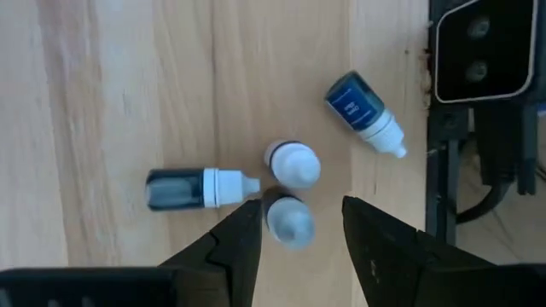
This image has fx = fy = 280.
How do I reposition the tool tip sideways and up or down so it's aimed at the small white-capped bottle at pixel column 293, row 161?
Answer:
left by 4 mm / up by 19 mm
